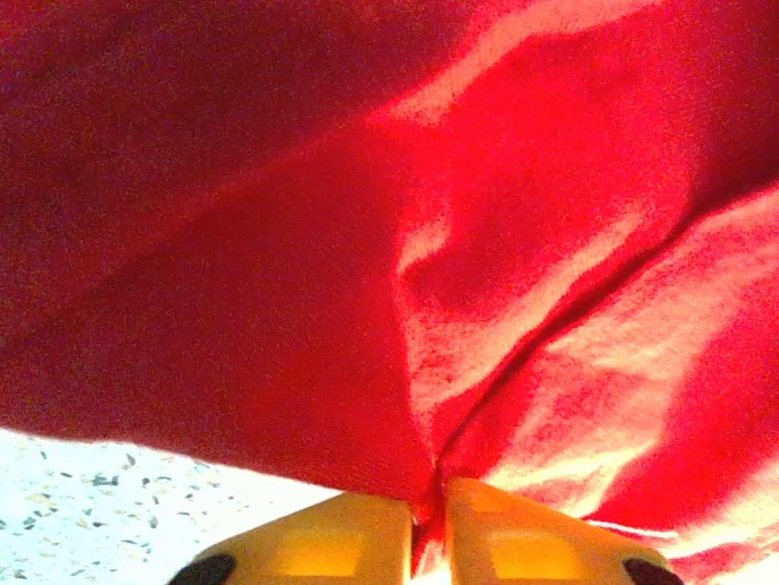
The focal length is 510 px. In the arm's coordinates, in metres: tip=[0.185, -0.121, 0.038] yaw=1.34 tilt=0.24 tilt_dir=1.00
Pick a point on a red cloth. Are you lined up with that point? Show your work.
Red cloth: at (396, 247)
Where the gripper would land: (415, 456)
Gap right in the image ≈ 0.000 m
Gap up in the image ≈ 0.040 m
Image right, in the arm's axes = (cos(yaw), sin(yaw)) = (cos(1.34), sin(1.34)) = (0.229, 0.973)
Image up, in the arm's axes = (-sin(yaw), cos(yaw)) = (-0.973, 0.229)
Move = gap right · image right + gap up · image up = 0.000 · (0.229, 0.973) + 0.040 · (-0.973, 0.229) = (-0.039, 0.009) m
New position = tip + move = (0.185, -0.121) + (-0.039, 0.009) = (0.146, -0.112) m
Distance to move = √((-0.039)² + 0.009²) = 0.040 m
Lined up (within 0.02 m)? 0.040 ≥ 0.02, so no
